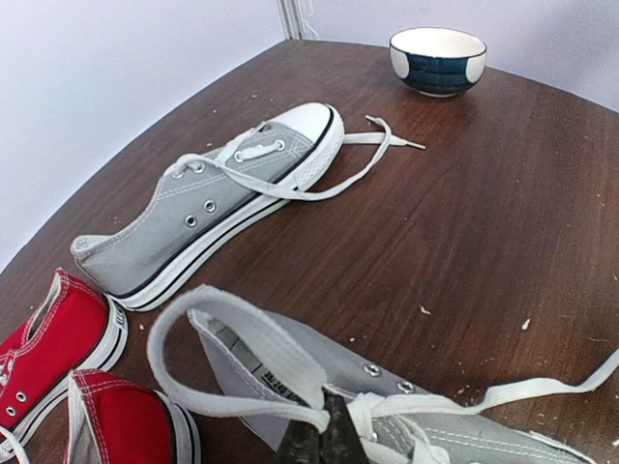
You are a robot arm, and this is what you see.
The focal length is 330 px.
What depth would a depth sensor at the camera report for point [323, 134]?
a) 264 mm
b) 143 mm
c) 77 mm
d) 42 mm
a
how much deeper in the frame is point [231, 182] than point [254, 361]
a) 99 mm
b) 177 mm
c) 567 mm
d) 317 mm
a
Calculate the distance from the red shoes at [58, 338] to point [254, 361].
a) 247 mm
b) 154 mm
b
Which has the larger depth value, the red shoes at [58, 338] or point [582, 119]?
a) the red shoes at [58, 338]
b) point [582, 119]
b
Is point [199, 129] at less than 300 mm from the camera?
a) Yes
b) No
b
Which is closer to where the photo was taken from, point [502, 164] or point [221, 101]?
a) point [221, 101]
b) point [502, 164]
b
